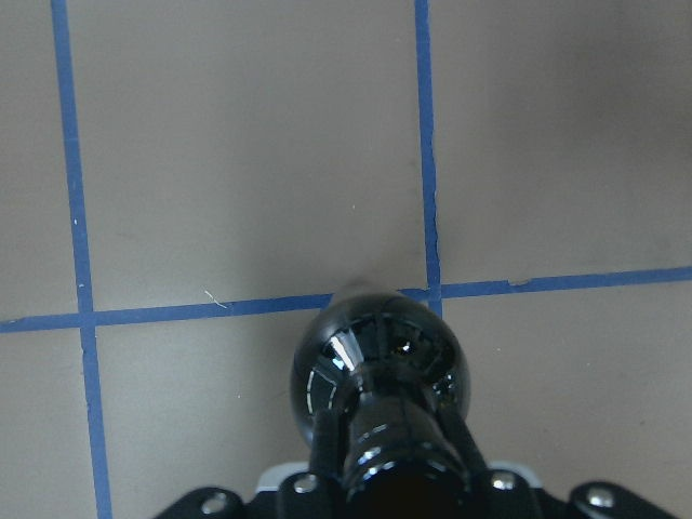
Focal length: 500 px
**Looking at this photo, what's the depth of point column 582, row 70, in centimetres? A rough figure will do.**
36

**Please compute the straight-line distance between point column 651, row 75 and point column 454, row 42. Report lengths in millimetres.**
146

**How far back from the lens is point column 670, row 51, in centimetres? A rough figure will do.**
36

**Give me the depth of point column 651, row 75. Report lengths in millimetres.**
360

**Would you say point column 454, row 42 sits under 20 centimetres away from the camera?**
No.

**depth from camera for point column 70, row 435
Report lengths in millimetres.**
347

